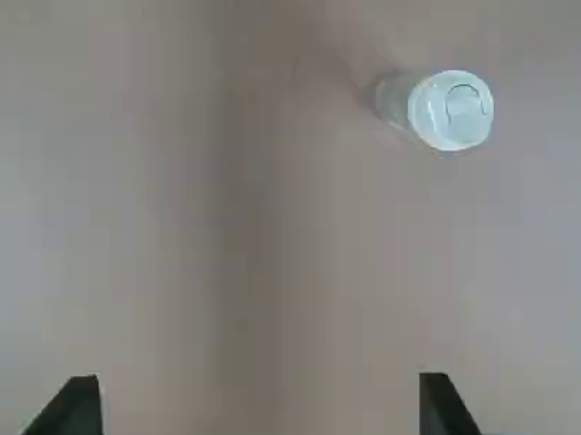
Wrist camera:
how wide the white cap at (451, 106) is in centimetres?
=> ~6.4 cm
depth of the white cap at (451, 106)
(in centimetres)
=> ~38.2 cm
